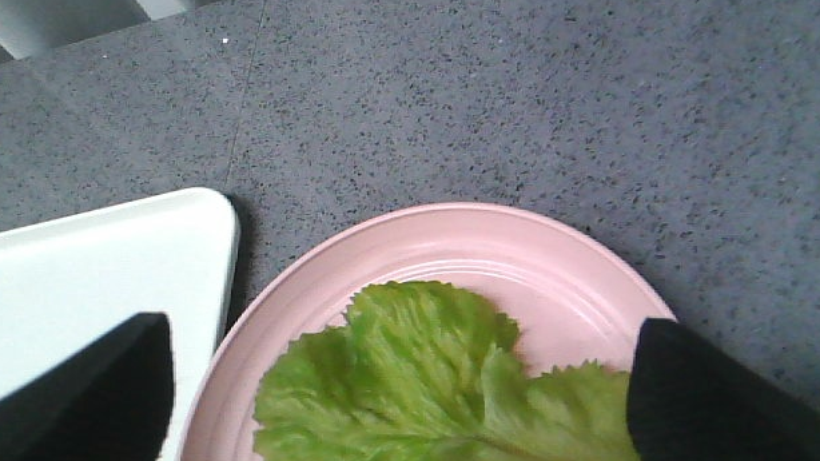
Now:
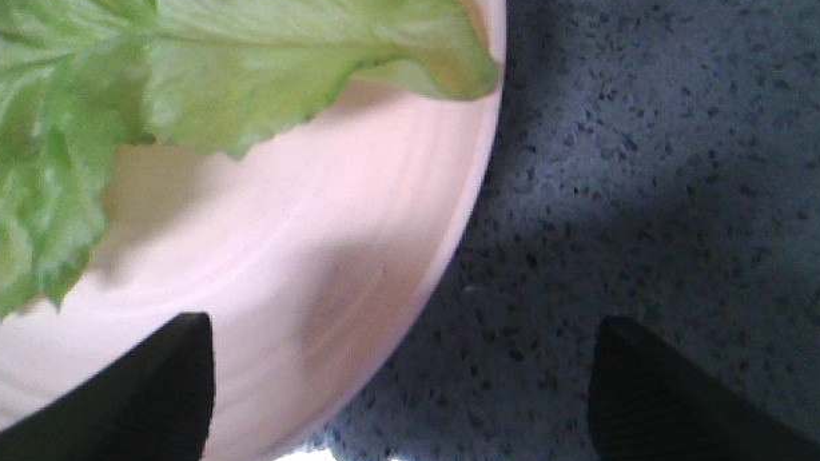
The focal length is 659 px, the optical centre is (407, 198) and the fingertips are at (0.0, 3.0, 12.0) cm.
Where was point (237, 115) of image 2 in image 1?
out of view
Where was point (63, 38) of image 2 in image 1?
[413, 424]
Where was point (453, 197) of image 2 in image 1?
out of view
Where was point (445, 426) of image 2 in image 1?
out of view
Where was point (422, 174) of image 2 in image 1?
out of view
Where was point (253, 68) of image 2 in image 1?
out of view
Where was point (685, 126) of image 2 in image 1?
out of view
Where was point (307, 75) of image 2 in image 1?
out of view
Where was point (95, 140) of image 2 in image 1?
out of view
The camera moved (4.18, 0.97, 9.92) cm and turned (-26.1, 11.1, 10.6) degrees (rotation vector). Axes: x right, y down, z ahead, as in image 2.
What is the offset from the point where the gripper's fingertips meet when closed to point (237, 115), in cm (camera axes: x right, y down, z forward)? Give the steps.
Same point in image 1: out of view, so can't triangulate
Depth ≈ 14.5 cm
Right of the camera = (x − centre x) × depth / focal length = (237 − 407) × 14.5 / 659 = -3.7 cm
Down from the camera = (y − centre y) × depth / focal length = (115 − 198) × 14.5 / 659 = -1.8 cm
Offset = (right, down, depth) − fingertips = (-3.7, -1.8, 14.5) − (0.0, 3.0, 12.0) = (-3.7, -4.8, 2.5) cm
Between the fingers? no
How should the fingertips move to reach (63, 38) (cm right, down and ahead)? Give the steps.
Same point in image 1: (413, 424)
Lens distortion: small
Without the rotation = (413, 424) rotated by (26.1, -11.1, -10.6) degrees = (298, 124)
Parallax in x = 298 − 63 = 235 px
Pixels from centre = 298 − 407 = -109 px
Depth = (focal length × move right − pixels from centre × move ahead) / parallax = (659 × 4.18 − (-109) × 9.92) / 235 = (2754.62 − (-1081.28)) / 235 = 3835.9 / 235 = 16.3 cm
Right of the camera = (x − centre x) × depth / focal length = (63 − 407) × 16.3 / 659 = -8.5 cm
Down from the camera = (y − centre y) × depth / focal length = (38 − 198) × 16.3 / 659 = -4.0 cm
Offset = (right, down, depth) − fingertips = (-8.5, -4.0, 16.3) − (0.0, 3.0, 12.0) = (-8.5, -7.0, 4.3) cm
Between the fingers? no
